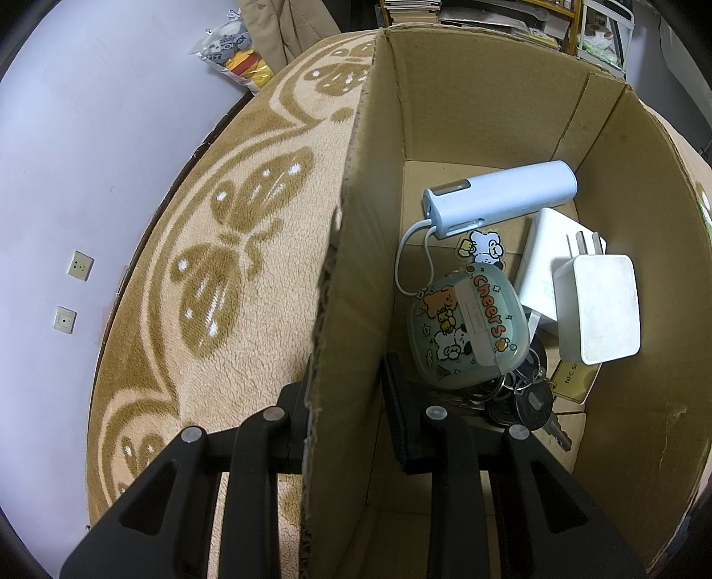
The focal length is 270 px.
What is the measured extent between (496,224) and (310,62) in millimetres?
369

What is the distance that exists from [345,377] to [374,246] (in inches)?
1.68

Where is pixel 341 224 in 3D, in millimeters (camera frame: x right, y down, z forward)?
(-2, -14, 57)

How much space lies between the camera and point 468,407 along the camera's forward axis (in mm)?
128

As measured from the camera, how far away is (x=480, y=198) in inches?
5.30

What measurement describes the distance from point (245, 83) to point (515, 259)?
1.115 m

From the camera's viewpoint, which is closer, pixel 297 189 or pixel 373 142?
pixel 373 142

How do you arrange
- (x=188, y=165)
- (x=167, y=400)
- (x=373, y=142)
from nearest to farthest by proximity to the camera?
(x=373, y=142) < (x=167, y=400) < (x=188, y=165)

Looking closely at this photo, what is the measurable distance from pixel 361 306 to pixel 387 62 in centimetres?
10.6

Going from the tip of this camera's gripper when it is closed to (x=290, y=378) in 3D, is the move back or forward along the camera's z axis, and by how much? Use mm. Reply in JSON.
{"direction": "forward", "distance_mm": 29}

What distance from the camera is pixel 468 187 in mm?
136

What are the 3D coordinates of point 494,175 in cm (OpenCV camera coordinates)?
(8.3, -6.7, 13.5)

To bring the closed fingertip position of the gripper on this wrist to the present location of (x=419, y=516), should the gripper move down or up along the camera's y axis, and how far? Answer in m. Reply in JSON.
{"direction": "down", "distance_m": 0.097}

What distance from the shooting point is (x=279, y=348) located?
6.61 inches

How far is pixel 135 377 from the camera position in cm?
20.1

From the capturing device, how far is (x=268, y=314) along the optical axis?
7.01 inches

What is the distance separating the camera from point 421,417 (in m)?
0.076

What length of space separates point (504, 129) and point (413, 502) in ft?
0.741

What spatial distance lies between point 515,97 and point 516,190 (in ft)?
0.184

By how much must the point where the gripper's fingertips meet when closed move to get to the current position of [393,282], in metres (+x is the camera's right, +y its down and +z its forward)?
(0.022, -0.039, 0.014)

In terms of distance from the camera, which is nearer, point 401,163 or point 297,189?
point 401,163

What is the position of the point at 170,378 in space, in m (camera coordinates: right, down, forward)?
(-0.155, 0.074, 0.189)

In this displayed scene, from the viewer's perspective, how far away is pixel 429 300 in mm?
124

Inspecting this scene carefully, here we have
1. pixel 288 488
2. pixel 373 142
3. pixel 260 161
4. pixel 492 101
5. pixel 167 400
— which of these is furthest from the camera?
pixel 260 161

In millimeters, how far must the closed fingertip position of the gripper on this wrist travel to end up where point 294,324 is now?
55

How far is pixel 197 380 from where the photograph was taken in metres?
0.179

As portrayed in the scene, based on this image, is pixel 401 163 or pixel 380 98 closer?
pixel 380 98
